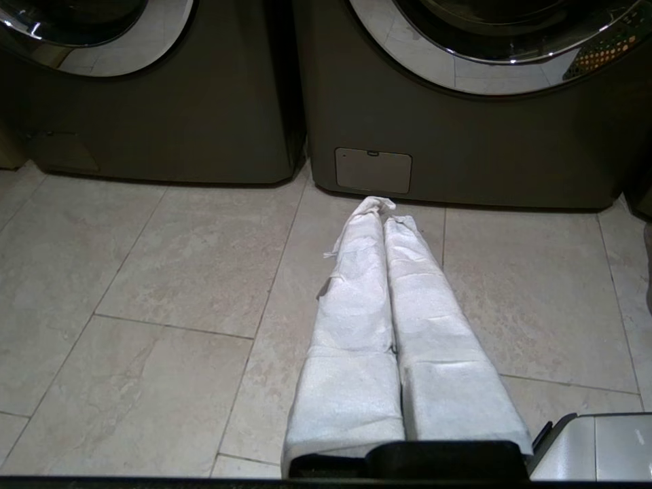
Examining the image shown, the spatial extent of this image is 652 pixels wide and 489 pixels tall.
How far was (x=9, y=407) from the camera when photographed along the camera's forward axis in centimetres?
76.8

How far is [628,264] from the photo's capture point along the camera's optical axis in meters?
0.874

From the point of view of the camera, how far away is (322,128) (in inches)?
35.33

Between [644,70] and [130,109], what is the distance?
37.30 inches

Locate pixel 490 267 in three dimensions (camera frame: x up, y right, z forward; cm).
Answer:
(-4.8, 33.6, 89.3)

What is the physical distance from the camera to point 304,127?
107.0 centimetres

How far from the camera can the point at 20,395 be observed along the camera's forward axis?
779 mm

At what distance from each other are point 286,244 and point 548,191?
56.9cm

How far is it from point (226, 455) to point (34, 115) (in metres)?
0.818

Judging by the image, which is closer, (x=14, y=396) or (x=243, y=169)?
(x=14, y=396)

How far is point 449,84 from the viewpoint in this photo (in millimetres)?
760

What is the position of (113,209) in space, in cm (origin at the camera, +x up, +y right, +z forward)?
(8.2, -49.7, 104.8)

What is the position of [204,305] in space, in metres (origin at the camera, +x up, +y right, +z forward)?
(-0.120, -0.237, 0.873)

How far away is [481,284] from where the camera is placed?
86.8cm

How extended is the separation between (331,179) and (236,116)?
24.3 cm

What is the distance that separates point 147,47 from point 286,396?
0.665 metres

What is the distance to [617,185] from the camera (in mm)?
892

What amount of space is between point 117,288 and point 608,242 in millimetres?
1028

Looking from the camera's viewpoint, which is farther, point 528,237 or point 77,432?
point 528,237

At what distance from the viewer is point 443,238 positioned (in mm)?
949

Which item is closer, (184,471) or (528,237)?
(184,471)
